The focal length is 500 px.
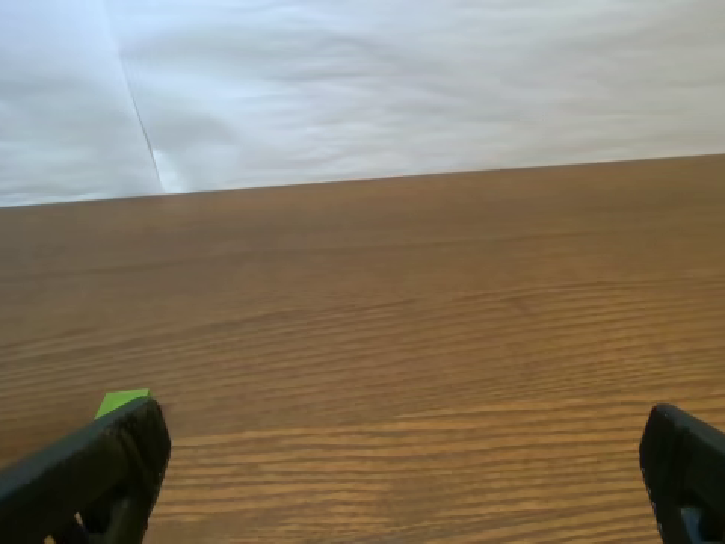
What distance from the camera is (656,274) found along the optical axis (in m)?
0.413

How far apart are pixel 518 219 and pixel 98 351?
1.323ft

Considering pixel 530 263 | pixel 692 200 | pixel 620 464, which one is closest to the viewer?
pixel 620 464

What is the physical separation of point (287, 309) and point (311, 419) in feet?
0.399

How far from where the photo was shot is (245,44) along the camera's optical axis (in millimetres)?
545

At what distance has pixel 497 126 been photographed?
59.7 centimetres

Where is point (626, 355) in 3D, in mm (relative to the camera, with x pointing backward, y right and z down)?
(-338, 190, 60)

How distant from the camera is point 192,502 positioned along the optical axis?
28.0 centimetres

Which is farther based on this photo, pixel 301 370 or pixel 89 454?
pixel 301 370

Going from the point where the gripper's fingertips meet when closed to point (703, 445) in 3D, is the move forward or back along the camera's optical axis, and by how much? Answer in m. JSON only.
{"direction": "back", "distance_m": 0.024}

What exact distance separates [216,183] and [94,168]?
0.142m

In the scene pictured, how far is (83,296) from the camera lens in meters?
0.460

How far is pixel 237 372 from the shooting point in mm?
364

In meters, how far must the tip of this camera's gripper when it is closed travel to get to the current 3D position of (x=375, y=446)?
0.215

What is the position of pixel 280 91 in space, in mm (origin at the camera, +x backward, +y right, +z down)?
(-573, -93, -206)

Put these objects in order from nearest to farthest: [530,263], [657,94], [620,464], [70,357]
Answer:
1. [620,464]
2. [70,357]
3. [530,263]
4. [657,94]

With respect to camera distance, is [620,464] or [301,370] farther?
[301,370]

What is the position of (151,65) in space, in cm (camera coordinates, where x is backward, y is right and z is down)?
(-55.6, -22.8, -22.4)

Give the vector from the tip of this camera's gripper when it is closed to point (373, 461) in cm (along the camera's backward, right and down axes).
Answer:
(-19.2, -0.2, 8.2)

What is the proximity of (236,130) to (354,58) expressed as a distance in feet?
0.534

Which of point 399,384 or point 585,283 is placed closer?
point 399,384

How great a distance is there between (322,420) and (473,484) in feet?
0.337

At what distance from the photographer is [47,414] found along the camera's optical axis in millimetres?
347

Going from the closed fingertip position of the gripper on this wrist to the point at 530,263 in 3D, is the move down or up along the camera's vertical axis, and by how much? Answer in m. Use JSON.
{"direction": "up", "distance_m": 0.038}

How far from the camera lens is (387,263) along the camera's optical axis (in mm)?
464

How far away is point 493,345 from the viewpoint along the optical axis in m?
0.360

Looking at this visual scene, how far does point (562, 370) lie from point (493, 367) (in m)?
0.048
